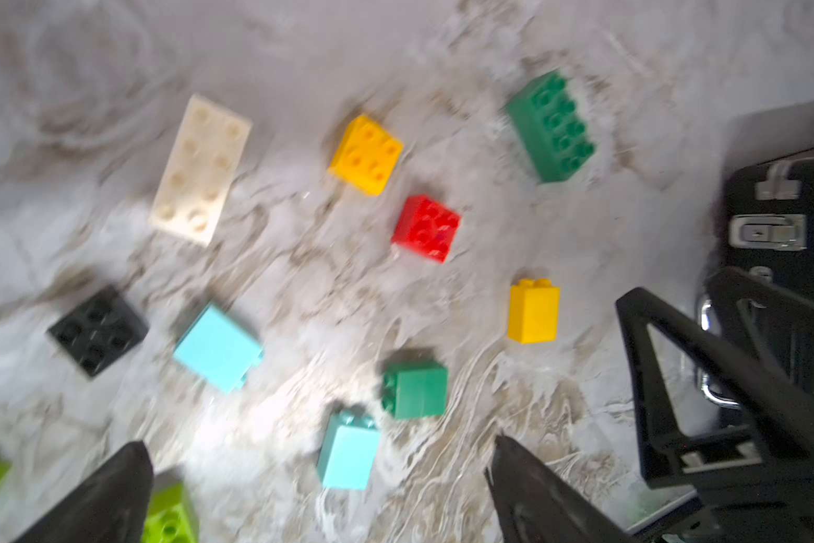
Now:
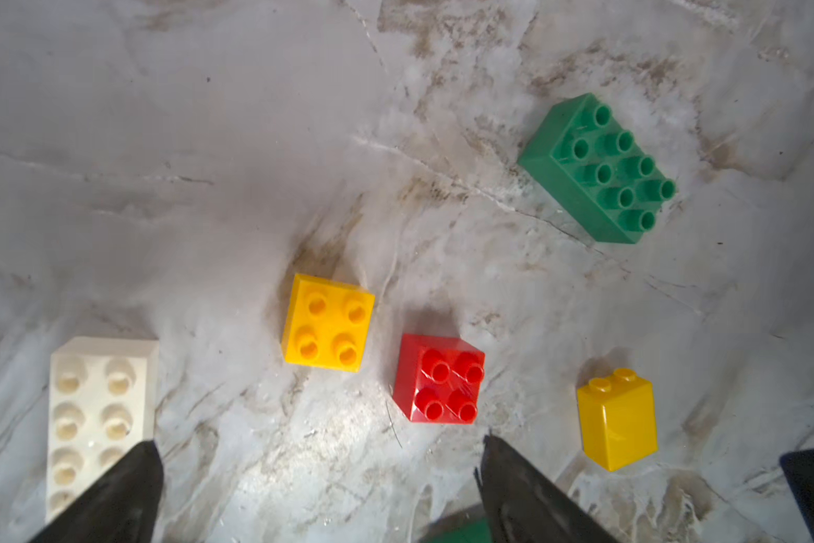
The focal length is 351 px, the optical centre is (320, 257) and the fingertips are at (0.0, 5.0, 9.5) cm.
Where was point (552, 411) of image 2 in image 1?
[491, 296]
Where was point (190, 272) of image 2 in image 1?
[280, 92]
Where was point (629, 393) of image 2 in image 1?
[544, 289]
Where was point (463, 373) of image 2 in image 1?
[444, 228]
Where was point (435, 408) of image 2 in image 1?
[423, 239]
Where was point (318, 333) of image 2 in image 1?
[363, 153]
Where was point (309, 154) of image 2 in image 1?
[377, 46]
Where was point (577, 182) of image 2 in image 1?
[538, 124]
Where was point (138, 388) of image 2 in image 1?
[240, 142]
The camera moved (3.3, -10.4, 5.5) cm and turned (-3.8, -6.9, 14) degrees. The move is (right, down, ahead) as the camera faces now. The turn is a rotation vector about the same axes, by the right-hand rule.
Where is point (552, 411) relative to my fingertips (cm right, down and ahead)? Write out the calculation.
Same point in image 1: (491, 296)
Lens distortion: small
With the camera's turn undone = (491, 296) rotated by (3.8, 6.9, -14) degrees = (548, 224)
Shift in y = 224 − 411 = -187 px
Pixels from centre = 224 − 257 = -33 px
Depth = (focal length × move down − pixels from centre × move ahead) / shift = (351 × (-10.4) − (-33) × 5.5) / (-187) = (-3650.4 − (-181.5)) / (-187) = -3468.9 / (-187) = 18.6 cm
Right of the camera ≈ 12.3 cm
Down from the camera ≈ 7.6 cm
From the fingertips = (right, down, depth) − fingertips = (12.3, 7.6, 18.6) − (0.0, 5.0, 9.5) = (12.3, 2.6, 9.1) cm
Would closing now pinch that exact spot? no
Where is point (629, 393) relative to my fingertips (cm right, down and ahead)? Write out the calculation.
Same point in image 1: (544, 289)
Lens distortion: small
With the camera's turn undone = (544, 289) rotated by (3.8, 6.9, -14) degrees = (607, 202)
Shift in y = 202 − 393 = -191 px
Pixels from centre = 202 − 257 = -55 px
Depth = (focal length × move down − pixels from centre × move ahead) / shift = (351 × (-10.4) − (-55) × 5.5) / (-191) = (-3650.4 − (-302.5)) / (-191) = -3347.9 / (-191) = 17.5 cm
Right of the camera ≈ 15.5 cm
Down from the camera ≈ 6.3 cm
From the fingertips = (right, down, depth) − fingertips = (15.5, 6.3, 17.5) − (0.0, 5.0, 9.5) = (15.5, 1.3, 8.0) cm
Would closing now pinch that exact spot? no
